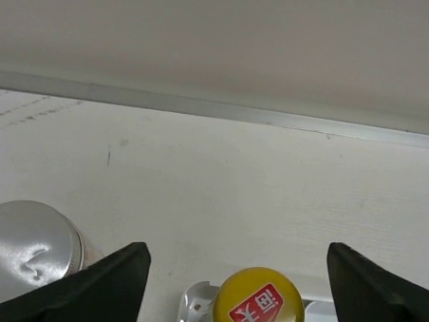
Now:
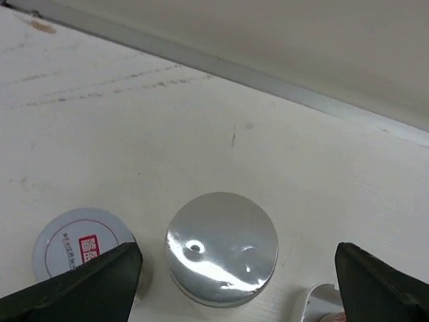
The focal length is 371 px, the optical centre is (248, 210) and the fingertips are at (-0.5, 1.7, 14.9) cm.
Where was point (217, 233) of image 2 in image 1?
[3, 240]
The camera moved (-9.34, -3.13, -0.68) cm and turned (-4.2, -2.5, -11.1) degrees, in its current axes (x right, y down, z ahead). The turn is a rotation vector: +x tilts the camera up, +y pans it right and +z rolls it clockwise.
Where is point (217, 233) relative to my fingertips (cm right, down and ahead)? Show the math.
Match in image 1: (3, 240)
Lens distortion: small
Without the rotation = (3, 240) rotated by (4.2, 2.5, 11.1) degrees = (27, 168)
Parallax in x = 27 - 217 = -190 px
Pixels from centre = 27 - 248 = -221 px
Depth = (focal length × move right - pixels from centre × move ahead) / parallax = (371 × (-9.34) - (-221) × (-0.68)) / (-190) = (-3465.14 - 150.28) / (-190) = -3615.42 / (-190) = 19.0 cm
Right of the camera = (x - centre x) × depth / focal length = (217 - 248) × 19.0 / 371 = -1.6 cm
Down from the camera = (y - centre y) × depth / focal length = (233 - 210) × 19.0 / 371 = 1.2 cm
Offset = (right, down, depth) - fingertips = (-1.6, 1.2, 19.0) - (-0.5, 1.7, 14.9) = (-1.1, -0.5, 4.1) cm
Between the fingers? no
